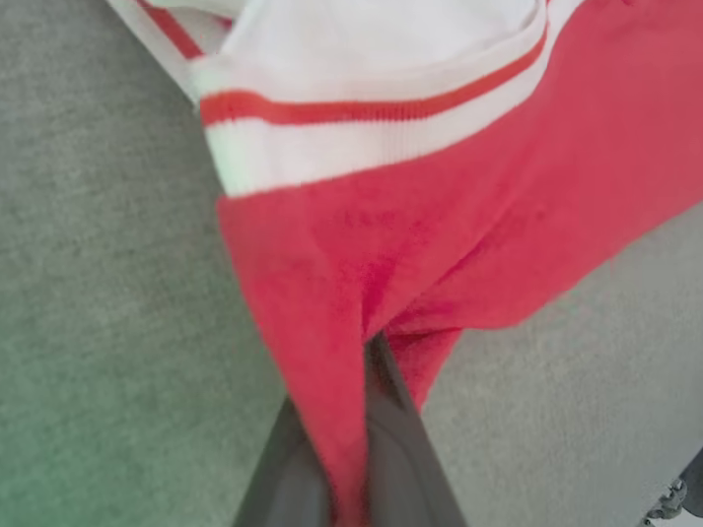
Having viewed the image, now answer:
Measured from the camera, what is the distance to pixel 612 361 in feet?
0.69

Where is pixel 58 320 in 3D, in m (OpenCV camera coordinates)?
(-0.068, 0.013, 0.112)

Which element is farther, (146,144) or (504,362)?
(504,362)

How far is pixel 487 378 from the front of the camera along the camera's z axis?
0.17 m

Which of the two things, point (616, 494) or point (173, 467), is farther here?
point (616, 494)

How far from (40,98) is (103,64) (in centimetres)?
1.7

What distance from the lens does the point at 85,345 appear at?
0.11 metres

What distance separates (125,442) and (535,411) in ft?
0.47

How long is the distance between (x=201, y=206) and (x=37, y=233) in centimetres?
3.8

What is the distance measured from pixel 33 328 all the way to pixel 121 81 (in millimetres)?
63

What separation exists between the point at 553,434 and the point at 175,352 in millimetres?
150

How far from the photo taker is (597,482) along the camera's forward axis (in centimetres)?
21.0

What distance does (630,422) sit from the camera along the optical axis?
221mm

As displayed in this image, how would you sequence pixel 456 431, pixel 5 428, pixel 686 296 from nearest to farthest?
1. pixel 5 428
2. pixel 456 431
3. pixel 686 296

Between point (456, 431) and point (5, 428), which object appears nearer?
point (5, 428)

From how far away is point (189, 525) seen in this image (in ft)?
0.41

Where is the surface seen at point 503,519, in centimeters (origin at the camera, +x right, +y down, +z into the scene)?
(5.7, 9.6, 18.1)

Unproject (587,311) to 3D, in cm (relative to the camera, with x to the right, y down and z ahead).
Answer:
(9.8, 2.0, 20.1)

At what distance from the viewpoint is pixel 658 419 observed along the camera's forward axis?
0.767 ft

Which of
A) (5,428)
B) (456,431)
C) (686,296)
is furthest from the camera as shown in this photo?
(686,296)

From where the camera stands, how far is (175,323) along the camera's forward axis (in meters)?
0.12

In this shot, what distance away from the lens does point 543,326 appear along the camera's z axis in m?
0.19

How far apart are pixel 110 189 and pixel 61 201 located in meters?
0.01
